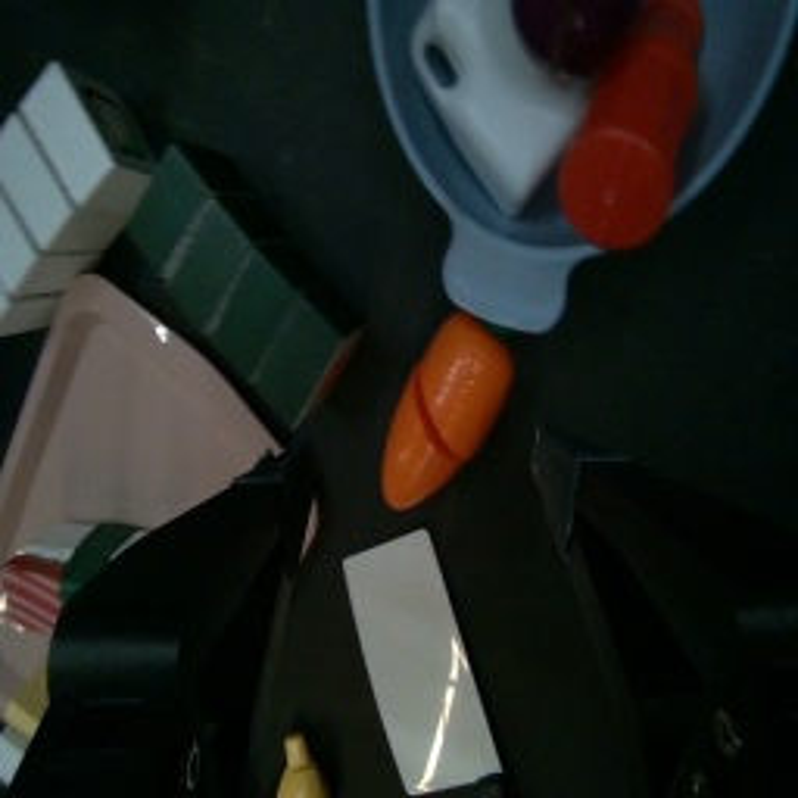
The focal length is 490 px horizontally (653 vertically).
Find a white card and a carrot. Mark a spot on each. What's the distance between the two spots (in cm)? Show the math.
White card: at (416, 659), depth ≈ 24.5 cm
Carrot: at (444, 416), depth ≈ 19.5 cm
Offset across the image ≈ 9.3 cm
Depth offset = 24.5 - 19.5 = 5.0 cm
Straight-line distance = √(offset across the image² + depth offset²) = √(9.3² + 5.0²) = 10.6 cm
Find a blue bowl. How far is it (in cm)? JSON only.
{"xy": [537, 235], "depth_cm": 16.8}
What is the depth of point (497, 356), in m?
0.194
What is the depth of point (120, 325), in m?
0.241
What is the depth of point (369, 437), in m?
0.234
